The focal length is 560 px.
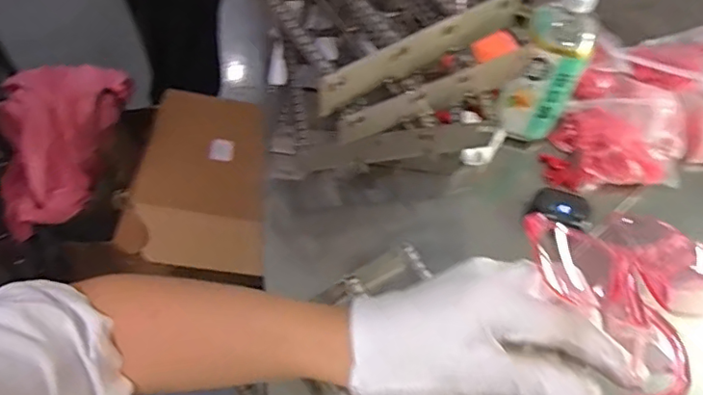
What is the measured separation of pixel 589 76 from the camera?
2.648ft

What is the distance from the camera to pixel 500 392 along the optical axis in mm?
268

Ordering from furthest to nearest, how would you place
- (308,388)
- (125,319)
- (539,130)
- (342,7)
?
(539,130)
(342,7)
(308,388)
(125,319)

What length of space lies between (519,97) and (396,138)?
7.40 inches

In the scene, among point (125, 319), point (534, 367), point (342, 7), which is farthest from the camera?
point (342, 7)

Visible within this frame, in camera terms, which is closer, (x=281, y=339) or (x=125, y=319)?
(x=281, y=339)

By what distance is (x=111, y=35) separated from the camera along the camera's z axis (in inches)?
68.22

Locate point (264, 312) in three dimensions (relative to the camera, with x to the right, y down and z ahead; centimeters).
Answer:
(-5.0, 6.7, 31.8)

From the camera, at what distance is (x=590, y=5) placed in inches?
24.83

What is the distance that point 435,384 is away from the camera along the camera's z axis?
271 mm

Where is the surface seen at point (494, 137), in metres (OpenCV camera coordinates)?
(0.182, -0.076, 0.714)

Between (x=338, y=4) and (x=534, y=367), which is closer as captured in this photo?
(x=534, y=367)

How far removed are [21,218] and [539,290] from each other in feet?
2.638

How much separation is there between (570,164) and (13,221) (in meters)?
0.823

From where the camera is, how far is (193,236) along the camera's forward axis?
33.79 inches

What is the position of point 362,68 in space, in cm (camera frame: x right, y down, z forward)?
(1.1, -12.5, 54.8)

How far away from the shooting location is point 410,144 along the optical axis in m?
0.671

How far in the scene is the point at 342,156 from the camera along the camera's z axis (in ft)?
2.191

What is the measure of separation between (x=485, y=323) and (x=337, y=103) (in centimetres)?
34.8

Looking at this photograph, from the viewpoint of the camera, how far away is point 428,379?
0.892 feet

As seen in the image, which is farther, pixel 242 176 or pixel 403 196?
pixel 242 176

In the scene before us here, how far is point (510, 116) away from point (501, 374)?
0.540 m

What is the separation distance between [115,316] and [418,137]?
40.9cm
